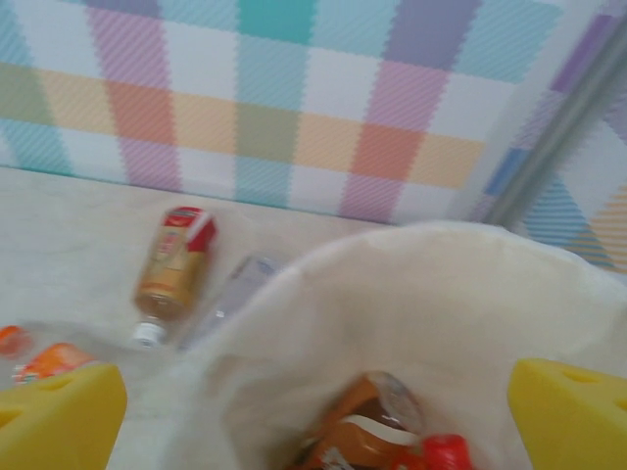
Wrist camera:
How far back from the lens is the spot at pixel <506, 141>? about 0.534 meters
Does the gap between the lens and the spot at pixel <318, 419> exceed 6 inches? yes
